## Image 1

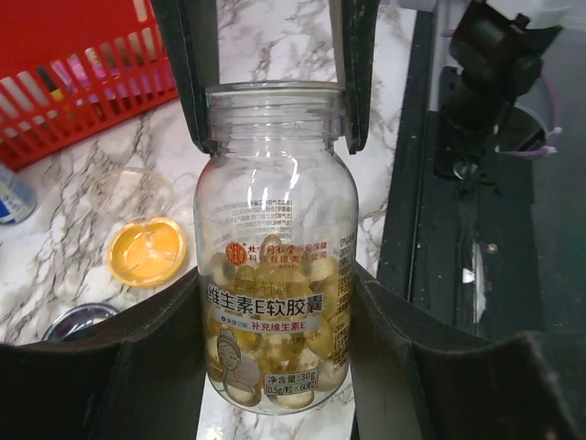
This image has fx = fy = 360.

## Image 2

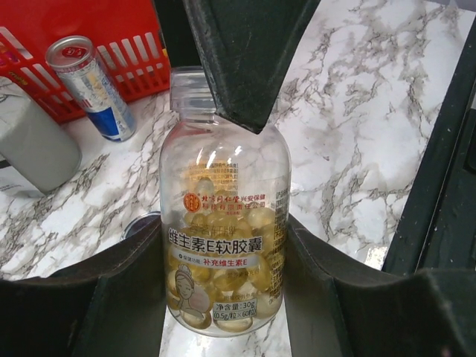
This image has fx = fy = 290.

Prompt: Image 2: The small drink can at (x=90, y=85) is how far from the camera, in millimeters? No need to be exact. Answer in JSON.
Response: {"value_mm": 330}

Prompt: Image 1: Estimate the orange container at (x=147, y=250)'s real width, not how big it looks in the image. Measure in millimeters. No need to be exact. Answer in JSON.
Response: {"value_mm": 76}

